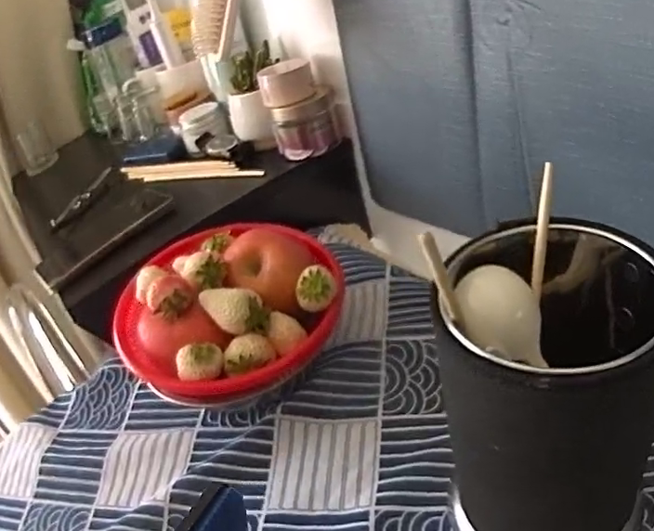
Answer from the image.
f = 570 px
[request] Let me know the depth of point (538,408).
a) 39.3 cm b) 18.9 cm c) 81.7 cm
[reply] b
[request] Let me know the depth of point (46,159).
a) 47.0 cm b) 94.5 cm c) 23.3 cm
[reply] b
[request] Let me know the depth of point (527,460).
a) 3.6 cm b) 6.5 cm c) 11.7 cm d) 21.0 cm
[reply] d
